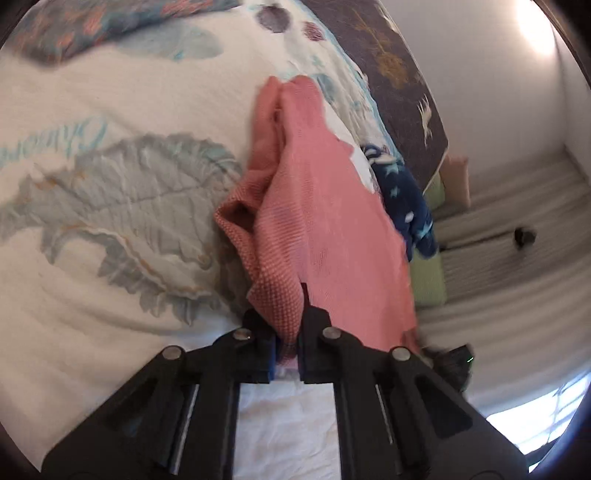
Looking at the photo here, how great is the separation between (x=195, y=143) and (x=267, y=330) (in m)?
0.103

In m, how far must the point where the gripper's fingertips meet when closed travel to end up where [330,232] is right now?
0.074

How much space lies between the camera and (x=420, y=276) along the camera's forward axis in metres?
1.055

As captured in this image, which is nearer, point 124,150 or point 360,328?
point 124,150

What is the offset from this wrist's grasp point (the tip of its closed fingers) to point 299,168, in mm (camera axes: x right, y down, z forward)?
(8, -76, 8)

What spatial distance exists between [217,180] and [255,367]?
93 mm

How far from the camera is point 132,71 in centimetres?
9.7

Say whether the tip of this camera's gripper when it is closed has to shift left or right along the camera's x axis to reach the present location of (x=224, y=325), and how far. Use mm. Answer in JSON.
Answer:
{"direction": "left", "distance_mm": 28}

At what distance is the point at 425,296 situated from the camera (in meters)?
1.012

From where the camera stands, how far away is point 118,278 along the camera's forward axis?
0.217ft

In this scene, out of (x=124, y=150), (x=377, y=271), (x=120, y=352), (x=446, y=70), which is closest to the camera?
(x=120, y=352)

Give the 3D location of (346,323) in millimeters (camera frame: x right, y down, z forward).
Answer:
(48, 72, 167)

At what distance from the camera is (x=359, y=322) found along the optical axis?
0.186 metres

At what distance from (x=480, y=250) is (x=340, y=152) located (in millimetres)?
1462

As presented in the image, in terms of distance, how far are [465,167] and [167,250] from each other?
1570mm

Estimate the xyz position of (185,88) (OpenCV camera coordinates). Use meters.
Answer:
(-0.069, -0.099, 0.121)

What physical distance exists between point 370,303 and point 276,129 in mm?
188

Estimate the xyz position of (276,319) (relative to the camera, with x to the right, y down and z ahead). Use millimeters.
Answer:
(-4, 33, 85)

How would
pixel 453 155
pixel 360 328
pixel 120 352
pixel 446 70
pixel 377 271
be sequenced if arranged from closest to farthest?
1. pixel 120 352
2. pixel 360 328
3. pixel 377 271
4. pixel 446 70
5. pixel 453 155

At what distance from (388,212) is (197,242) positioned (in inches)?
17.21

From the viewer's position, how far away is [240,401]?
0.284 feet

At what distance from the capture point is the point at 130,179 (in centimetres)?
8.1

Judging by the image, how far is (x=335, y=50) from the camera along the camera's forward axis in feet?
1.777

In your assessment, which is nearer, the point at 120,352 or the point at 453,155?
the point at 120,352

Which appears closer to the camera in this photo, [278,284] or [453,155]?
[278,284]

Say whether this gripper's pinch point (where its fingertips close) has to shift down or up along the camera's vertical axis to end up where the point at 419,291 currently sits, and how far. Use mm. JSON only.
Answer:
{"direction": "down", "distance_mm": 269}

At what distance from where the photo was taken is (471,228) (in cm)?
120.2
